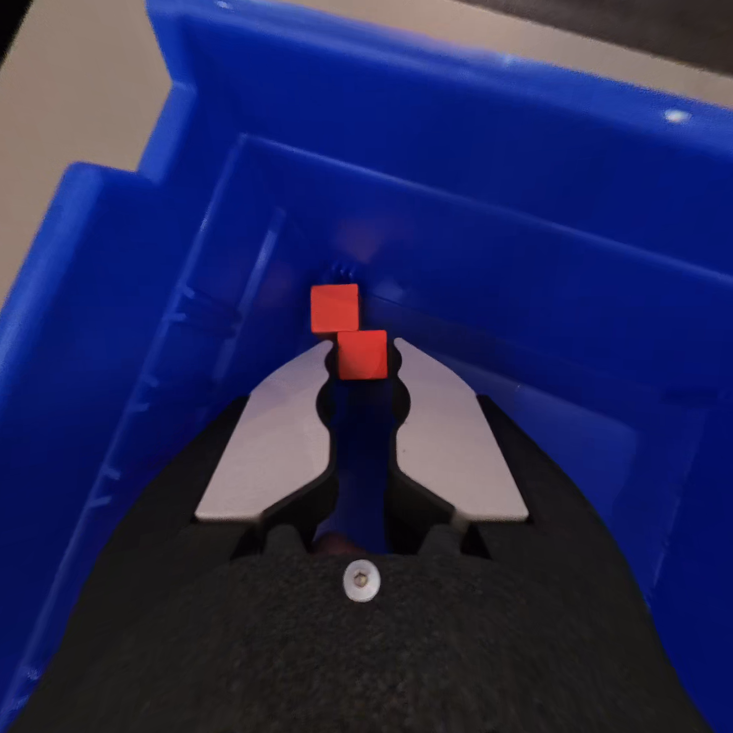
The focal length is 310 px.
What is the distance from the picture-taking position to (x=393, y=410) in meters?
0.11

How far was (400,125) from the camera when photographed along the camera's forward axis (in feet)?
0.19

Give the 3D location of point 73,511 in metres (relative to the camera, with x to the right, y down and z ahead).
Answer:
(-0.064, 0.032, 0.067)

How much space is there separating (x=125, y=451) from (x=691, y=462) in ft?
0.69

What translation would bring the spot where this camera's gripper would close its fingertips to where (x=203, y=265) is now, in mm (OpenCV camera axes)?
(-41, -17, -64)

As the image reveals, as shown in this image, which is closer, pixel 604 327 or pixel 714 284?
pixel 714 284

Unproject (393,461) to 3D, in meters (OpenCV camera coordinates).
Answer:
(0.007, 0.023, 0.073)

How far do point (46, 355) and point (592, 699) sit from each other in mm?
95

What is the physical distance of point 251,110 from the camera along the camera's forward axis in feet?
0.22

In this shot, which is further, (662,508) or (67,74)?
(67,74)

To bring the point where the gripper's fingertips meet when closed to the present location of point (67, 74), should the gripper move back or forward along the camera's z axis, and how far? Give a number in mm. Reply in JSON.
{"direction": "forward", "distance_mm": 27}

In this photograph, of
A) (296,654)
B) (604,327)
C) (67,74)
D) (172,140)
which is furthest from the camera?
(67,74)

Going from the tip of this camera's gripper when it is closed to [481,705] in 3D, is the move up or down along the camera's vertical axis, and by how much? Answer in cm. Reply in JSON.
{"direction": "down", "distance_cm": 5.1}

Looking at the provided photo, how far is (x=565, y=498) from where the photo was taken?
2.57 inches

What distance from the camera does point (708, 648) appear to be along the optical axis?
10.9 centimetres

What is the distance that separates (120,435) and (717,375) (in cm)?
18.4

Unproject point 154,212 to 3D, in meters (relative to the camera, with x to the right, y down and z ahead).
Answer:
(-0.043, -0.032, 0.063)

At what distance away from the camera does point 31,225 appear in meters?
0.16

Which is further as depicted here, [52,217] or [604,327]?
[604,327]

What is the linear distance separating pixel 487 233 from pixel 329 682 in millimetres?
92

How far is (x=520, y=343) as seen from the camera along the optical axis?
140 mm

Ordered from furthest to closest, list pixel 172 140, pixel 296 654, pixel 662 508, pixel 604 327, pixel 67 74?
1. pixel 67 74
2. pixel 662 508
3. pixel 604 327
4. pixel 172 140
5. pixel 296 654

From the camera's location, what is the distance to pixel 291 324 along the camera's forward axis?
134mm

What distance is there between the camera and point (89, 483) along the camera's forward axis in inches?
2.72

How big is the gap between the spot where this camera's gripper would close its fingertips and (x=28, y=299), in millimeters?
108

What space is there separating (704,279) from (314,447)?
0.318 feet

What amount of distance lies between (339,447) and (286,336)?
0.06m
